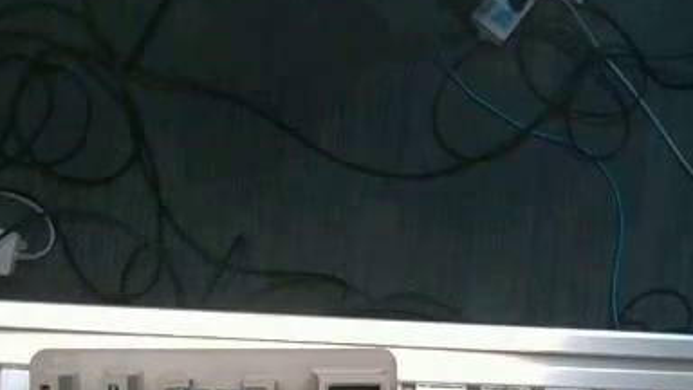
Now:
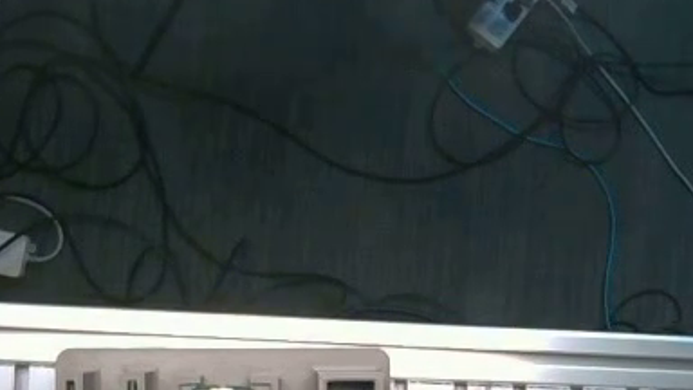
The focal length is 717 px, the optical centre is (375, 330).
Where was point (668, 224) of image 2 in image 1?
[678, 221]
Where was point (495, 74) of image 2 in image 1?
[500, 67]
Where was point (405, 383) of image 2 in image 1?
[413, 387]
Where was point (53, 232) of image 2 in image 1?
[44, 228]
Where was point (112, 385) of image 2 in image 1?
[92, 389]
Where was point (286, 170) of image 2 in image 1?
[284, 165]
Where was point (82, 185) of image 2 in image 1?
[74, 180]
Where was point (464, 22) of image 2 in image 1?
[468, 13]
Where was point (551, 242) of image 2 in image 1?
[557, 240]
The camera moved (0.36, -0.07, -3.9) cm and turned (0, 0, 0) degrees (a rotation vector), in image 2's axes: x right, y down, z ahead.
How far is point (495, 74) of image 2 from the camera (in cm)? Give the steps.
Same point in image 1: (500, 67)
Lens distortion: small
With the camera's turn undone = (500, 67) rotated by (0, 0, 0) degrees = (500, 67)
Shift in y = 67 - 74 = -7 px, too small to triangulate
Depth: about 134.0 cm
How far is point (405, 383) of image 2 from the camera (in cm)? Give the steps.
Same point in image 1: (413, 387)
Lens distortion: small
With the camera's turn undone = (413, 387) rotated by (0, 0, 0) degrees = (413, 387)
Shift in x = 413 - 405 = 8 px, too small to triangulate
Depth: about 46.9 cm
